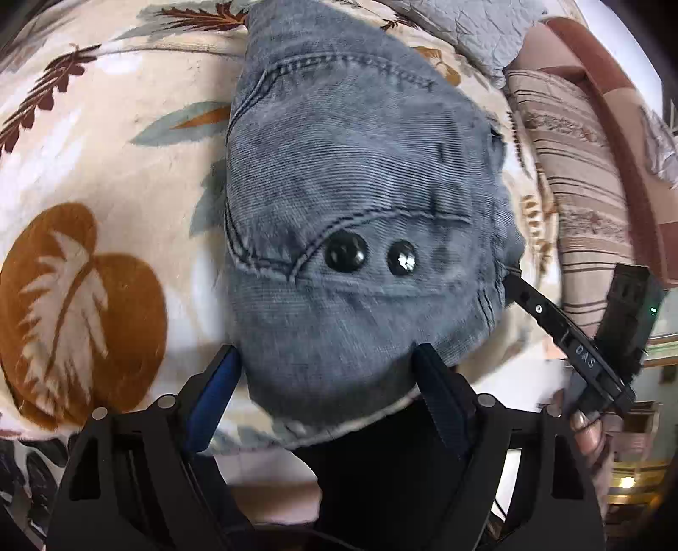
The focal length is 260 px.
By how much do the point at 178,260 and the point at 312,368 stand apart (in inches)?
3.22

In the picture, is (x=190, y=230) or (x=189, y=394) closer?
(x=189, y=394)

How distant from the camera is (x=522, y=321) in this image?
27.8 centimetres

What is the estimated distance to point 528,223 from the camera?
318 millimetres

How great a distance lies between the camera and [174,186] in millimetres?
116

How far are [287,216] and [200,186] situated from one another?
0.068 meters

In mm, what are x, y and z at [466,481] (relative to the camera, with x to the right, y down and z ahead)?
(32, 46, 39)

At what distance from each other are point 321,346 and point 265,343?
0.023 m

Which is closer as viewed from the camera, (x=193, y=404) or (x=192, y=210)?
(x=193, y=404)

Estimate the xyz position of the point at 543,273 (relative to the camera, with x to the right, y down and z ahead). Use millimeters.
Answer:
(360, -8, 320)

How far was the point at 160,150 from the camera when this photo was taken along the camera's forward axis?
0.373ft

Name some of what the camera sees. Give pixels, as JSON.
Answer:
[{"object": "folded pants", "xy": [360, 221]}]

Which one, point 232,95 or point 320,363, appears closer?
point 320,363

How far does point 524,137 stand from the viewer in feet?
1.410

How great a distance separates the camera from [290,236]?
0.296 feet

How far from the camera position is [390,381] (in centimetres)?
10.7

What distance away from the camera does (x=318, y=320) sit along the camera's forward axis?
0.312ft

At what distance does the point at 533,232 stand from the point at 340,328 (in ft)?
1.358
